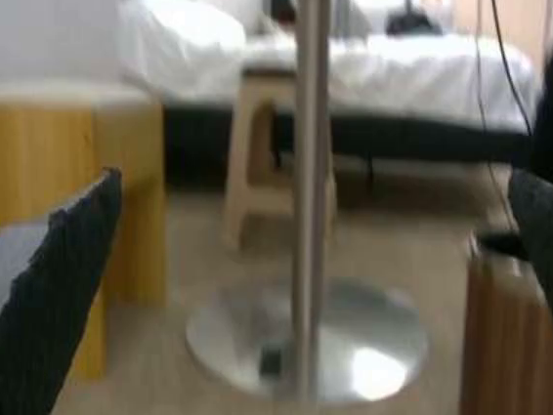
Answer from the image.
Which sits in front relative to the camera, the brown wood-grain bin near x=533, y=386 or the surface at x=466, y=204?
The brown wood-grain bin near x=533, y=386.
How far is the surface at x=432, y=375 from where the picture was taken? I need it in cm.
100.9 cm.
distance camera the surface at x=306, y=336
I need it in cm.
111.8 cm.
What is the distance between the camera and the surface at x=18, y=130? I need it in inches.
35.3 in.
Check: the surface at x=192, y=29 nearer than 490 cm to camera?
Yes.
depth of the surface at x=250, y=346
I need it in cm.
106.4 cm.
